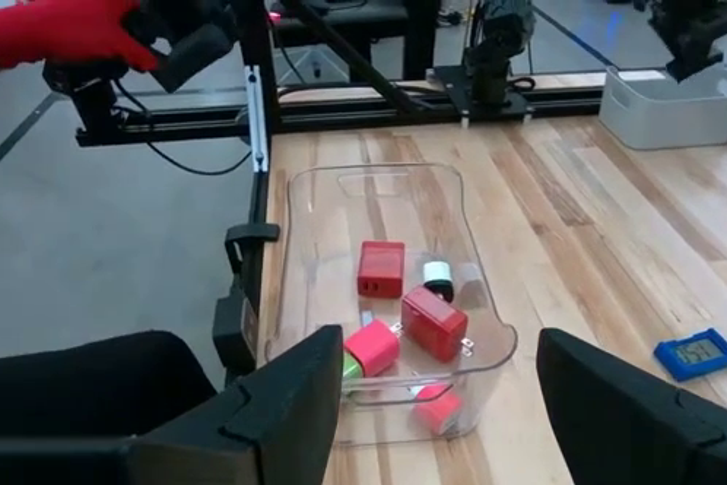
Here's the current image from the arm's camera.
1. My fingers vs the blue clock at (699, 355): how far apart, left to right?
Right: 25.9 centimetres.
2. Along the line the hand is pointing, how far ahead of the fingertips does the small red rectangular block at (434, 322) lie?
About 26.8 centimetres.
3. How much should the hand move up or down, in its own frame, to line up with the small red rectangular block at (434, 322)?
Down: 13.1 centimetres.
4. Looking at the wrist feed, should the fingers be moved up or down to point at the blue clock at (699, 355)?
Down.
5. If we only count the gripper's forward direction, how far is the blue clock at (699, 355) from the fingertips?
About 27.0 centimetres.
